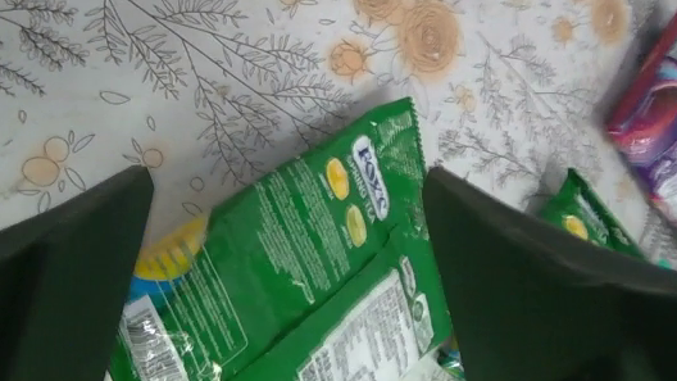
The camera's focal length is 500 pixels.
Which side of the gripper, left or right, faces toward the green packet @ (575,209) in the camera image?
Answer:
Right
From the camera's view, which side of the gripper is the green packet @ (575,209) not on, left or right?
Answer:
Left
